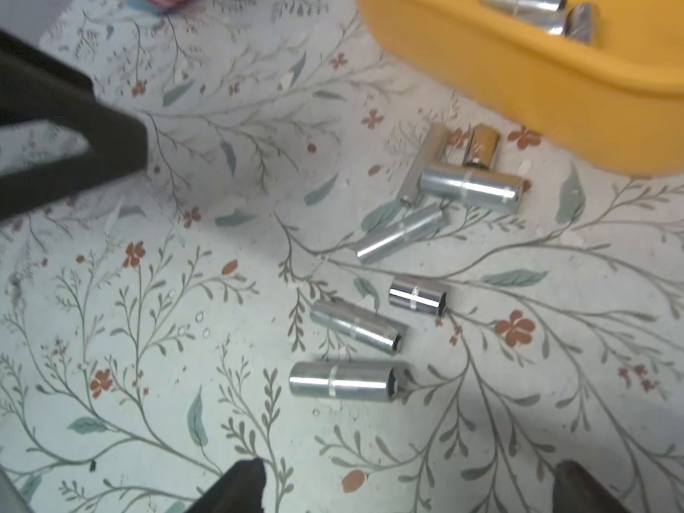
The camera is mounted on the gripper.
Query: Checking: how far is the spot at (432, 388) from my camera right now? No need to be exact.
Result: The depth of the spot at (432, 388) is 16 cm.
Query: If I drew a straight line from the spot at (470, 238) to the spot at (157, 499), how long would it be? No need to be exact.
Result: A string stretched from the spot at (470, 238) to the spot at (157, 499) would measure 20 cm.
Query: Now find how far the spot at (432, 388) is from the spot at (229, 352). No need to be exact.
Result: In the real scene, the spot at (229, 352) and the spot at (432, 388) are separated by 11 cm, point to point.
Query: Along the viewing direction, how far away is the spot at (672, 33)? No need to be exact.
Result: The spot at (672, 33) has a depth from the camera of 17 cm.
